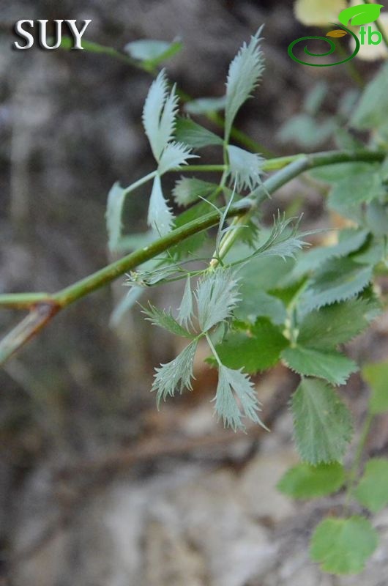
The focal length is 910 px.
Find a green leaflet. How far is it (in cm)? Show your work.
Location: (242, 78)
Endpoints: (225, 138), (261, 27)
Size in pixels = sqrt((261 - 225)**2 + (138 - 27)**2) = 117 px
Real size ~ 2.9 cm
Distance from the camera = focal length * real size / size in pixels = 910 * 2.9 / 117 = 22.6 cm
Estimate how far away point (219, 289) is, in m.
0.20
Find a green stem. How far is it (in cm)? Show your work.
Location: (358, 458)
Endpoints: (345, 509), (370, 412)
Size in pixels = sqrt((370 - 345)**2 + (509 - 412)**2) = 100 px
Real size ~ 3.1 cm
Distance from the camera = focal length * real size / size in pixels = 910 * 3.1 / 100 = 28.2 cm
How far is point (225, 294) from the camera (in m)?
0.20
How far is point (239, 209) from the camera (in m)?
0.22
